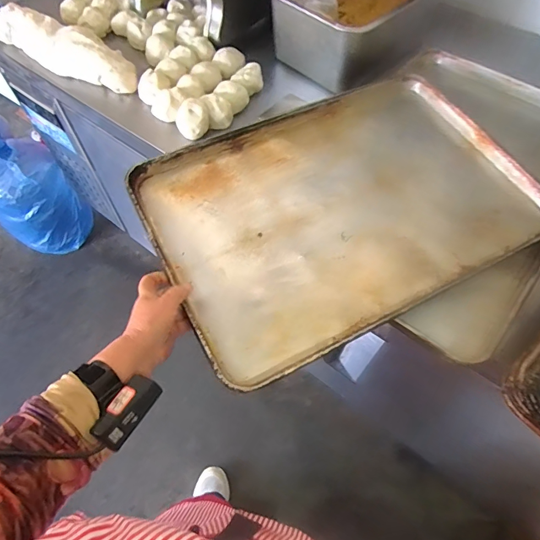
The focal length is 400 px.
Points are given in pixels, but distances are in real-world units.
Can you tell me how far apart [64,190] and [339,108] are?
3.542 ft

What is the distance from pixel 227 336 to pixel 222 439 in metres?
0.854

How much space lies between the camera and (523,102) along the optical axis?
814mm

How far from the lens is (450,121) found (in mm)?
753

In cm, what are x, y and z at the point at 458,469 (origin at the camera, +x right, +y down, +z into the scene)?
(53.6, 56.9, 115.6)

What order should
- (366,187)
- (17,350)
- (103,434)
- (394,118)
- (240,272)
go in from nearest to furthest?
(103,434), (240,272), (366,187), (394,118), (17,350)

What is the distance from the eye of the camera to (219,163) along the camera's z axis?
0.684m

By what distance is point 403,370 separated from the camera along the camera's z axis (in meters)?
1.271

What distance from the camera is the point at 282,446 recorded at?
50.00 inches

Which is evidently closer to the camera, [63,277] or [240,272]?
[240,272]

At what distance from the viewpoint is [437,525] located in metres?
1.120

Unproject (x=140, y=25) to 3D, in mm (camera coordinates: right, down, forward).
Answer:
(-298, -560, 906)

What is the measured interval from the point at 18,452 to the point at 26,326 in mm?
1359

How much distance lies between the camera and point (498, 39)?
1005 mm

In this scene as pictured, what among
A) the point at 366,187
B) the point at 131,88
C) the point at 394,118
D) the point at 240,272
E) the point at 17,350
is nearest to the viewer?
the point at 240,272

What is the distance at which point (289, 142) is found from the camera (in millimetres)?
706

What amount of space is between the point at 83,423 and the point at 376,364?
1072 mm

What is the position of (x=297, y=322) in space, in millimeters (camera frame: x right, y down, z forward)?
(37, 72, 544)

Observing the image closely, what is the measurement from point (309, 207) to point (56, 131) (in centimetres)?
89.9

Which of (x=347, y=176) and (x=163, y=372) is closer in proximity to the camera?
(x=347, y=176)

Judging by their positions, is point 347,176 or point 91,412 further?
point 347,176

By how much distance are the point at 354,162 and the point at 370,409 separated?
0.875 metres

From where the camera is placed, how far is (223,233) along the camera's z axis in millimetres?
606
